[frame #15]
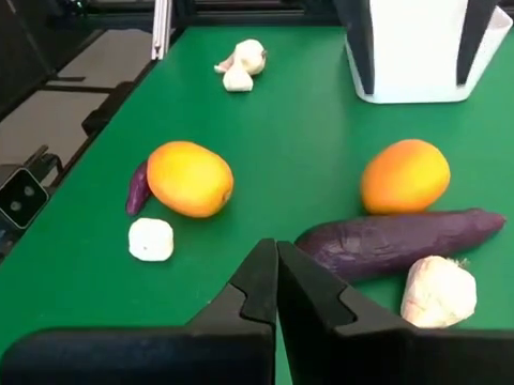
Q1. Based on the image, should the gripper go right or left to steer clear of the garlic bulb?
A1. Left

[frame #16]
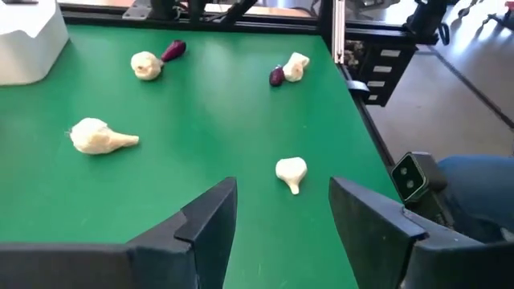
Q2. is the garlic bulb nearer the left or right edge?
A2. Left

